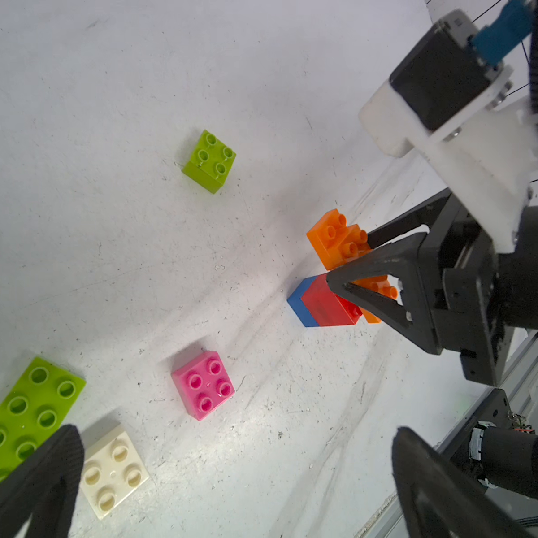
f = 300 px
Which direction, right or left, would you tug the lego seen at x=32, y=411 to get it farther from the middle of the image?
Left
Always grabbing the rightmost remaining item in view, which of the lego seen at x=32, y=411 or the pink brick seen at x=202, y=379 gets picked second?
The lego
